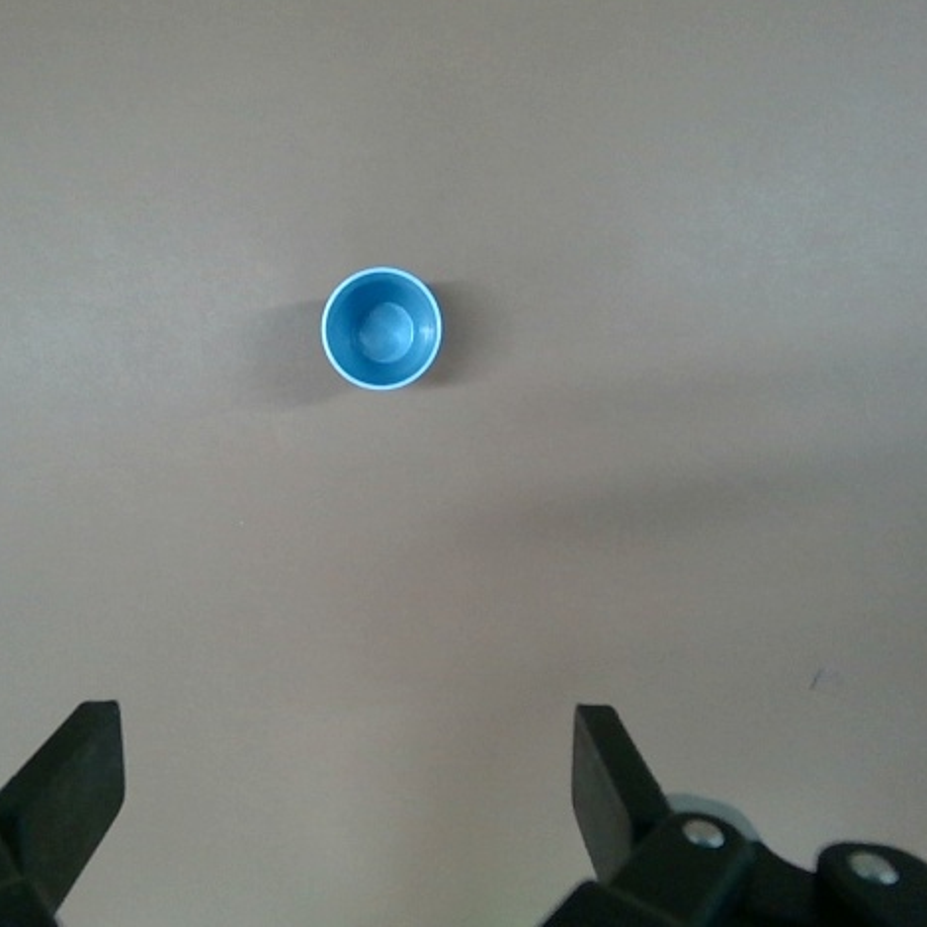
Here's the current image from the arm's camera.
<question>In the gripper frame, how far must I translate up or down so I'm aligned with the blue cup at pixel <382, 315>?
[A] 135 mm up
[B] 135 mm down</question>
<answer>[A] 135 mm up</answer>
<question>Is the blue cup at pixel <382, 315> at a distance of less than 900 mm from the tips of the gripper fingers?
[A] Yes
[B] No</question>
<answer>[A] Yes</answer>
